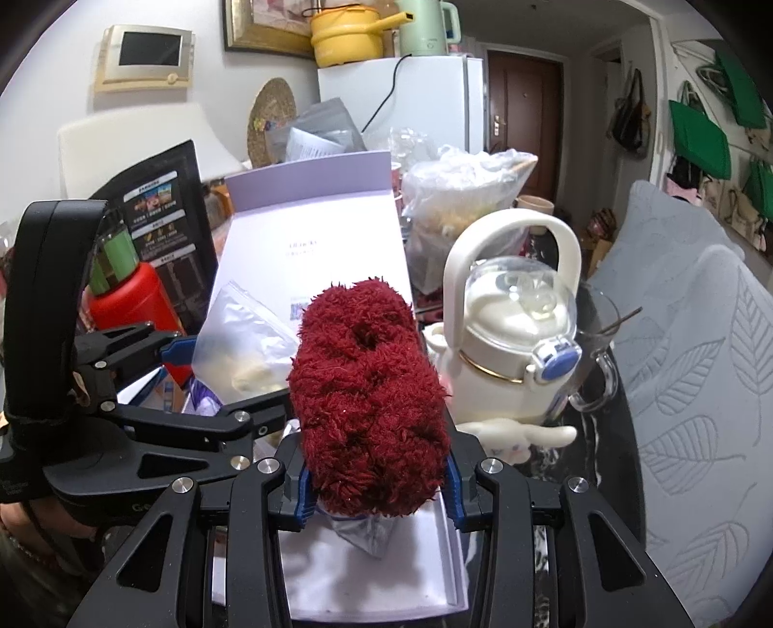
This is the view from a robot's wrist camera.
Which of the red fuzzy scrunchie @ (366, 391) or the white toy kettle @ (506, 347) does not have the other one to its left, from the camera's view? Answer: the red fuzzy scrunchie
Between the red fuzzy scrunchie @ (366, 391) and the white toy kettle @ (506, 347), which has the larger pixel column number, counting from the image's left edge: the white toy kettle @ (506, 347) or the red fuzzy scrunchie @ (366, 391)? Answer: the white toy kettle
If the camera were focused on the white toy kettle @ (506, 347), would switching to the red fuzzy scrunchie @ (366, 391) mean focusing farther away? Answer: no
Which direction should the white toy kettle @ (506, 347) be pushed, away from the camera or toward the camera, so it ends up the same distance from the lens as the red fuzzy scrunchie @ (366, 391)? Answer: toward the camera
